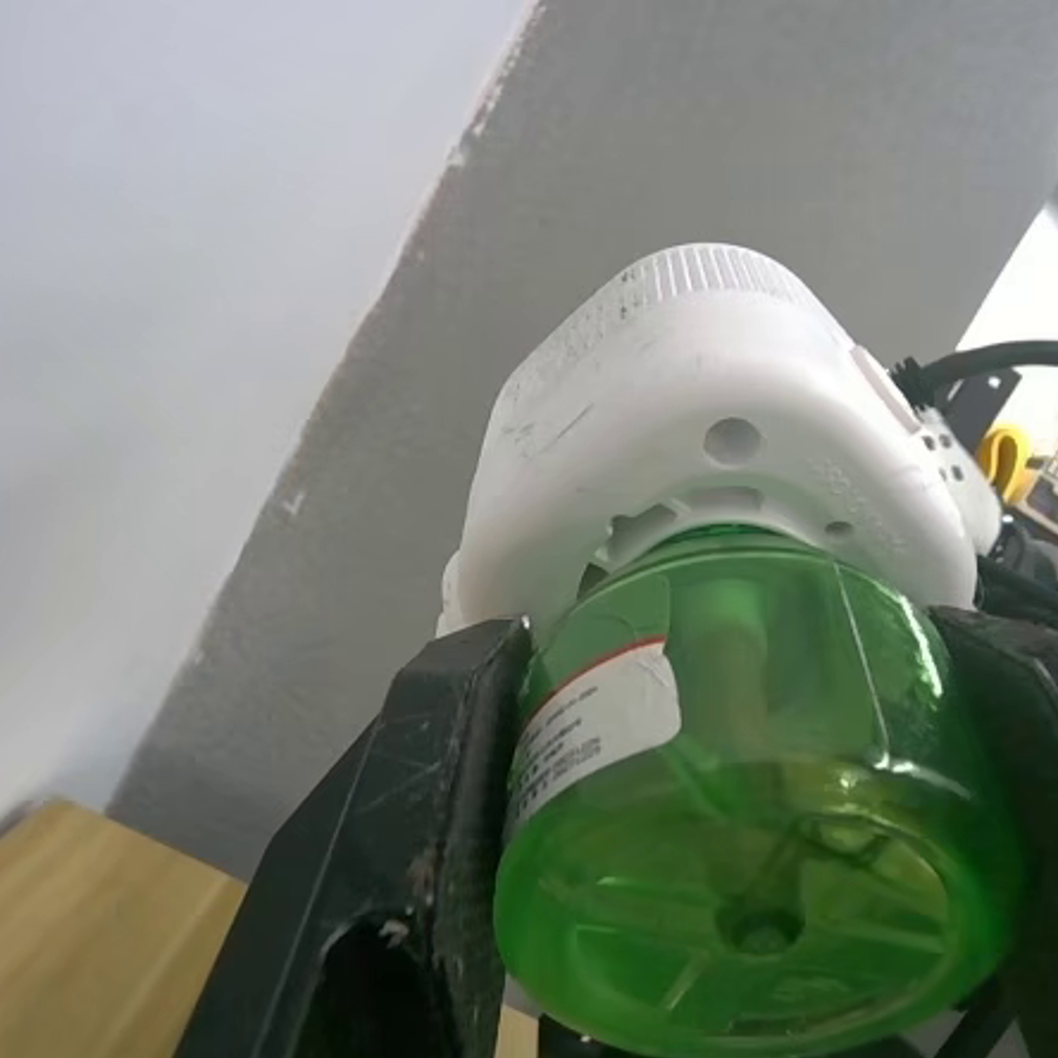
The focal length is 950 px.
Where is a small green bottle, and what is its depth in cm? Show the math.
Position in the image: (761, 863)
Endpoints: (513, 769), (1010, 830)
Size in the image = sqrt((1010 - 513)**2 + (830 - 769)**2) = 501 px
Real size ~ 3.9 cm
Distance from the camera = focal length * real size / size in the image = 950 * 3.9 / 501 = 7.4 cm
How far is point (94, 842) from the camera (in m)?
0.486
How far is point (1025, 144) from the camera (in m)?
0.648
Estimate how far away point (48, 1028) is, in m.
0.383
